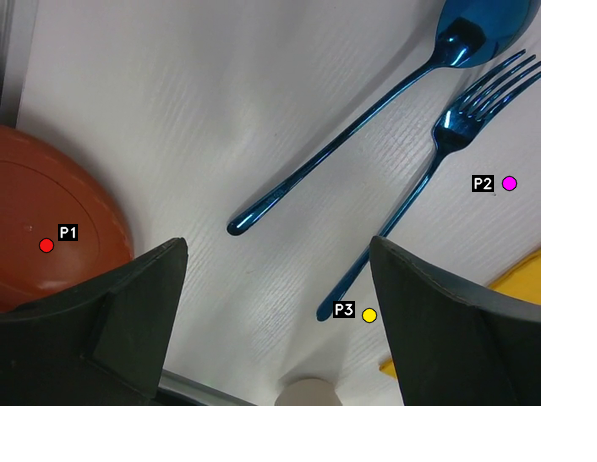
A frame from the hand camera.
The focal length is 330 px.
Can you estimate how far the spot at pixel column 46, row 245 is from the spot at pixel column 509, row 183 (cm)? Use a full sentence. In the real scene, the spot at pixel column 509, row 183 and the spot at pixel column 46, row 245 are separated by 31.4 centimeters, point to point.
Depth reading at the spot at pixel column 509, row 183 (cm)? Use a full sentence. Measured from the camera, the spot at pixel column 509, row 183 is 19.4 centimeters away.
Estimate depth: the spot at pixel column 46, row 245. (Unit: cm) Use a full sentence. The camera is separated from the spot at pixel column 46, row 245 by 24.1 centimeters.
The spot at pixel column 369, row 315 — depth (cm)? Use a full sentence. The photo places the spot at pixel column 369, row 315 at a depth of 25.9 centimeters.
